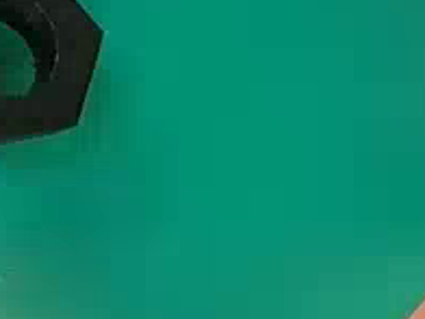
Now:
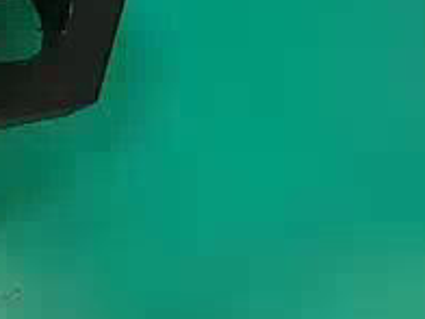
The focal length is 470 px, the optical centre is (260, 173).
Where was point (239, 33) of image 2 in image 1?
[203, 63]
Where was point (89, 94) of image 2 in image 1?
[72, 118]
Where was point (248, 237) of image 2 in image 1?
[209, 234]
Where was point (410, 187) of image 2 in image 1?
[357, 193]
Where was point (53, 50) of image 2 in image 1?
[43, 84]
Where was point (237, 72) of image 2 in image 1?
[201, 96]
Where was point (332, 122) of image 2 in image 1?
[285, 137]
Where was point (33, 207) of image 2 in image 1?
[30, 206]
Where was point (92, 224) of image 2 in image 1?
[77, 221]
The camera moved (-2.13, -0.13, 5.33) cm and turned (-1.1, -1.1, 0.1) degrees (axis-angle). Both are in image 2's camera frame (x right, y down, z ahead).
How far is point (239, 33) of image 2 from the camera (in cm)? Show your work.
Same point in image 1: (203, 63)
Lens distortion: small
With the camera's turn undone = (203, 63) rotated by (1.1, 1.1, -0.1) degrees = (212, 54)
Shift in x = 212 - 239 = -27 px
Pixels from centre = 212 - 260 = -48 px
Depth = (focal length * move right - pixels from centre * move ahead) / shift = (470 * (-2.13) - (-48) * 5.33) / (-27) = (-1001.1 - (-255.84)) / (-27) = -745.26 / (-27) = 27.6 cm
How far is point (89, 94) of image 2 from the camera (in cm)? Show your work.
Same point in image 1: (72, 118)
Lens distortion: small
With the camera's turn undone = (72, 118) rotated by (1.1, 1.1, -0.1) degrees = (82, 110)
Shift in y = 110 - 94 = 16 px
Pixels from centre = 110 - 173 = -63 px
Depth = (focal length * move down - pixels from centre * move ahead) / shift = (470 * (-0.13) - (-63) * 5.33) / 16 = (-61.1 - (-335.79)) / 16 = 274.69 / 16 = 17.2 cm
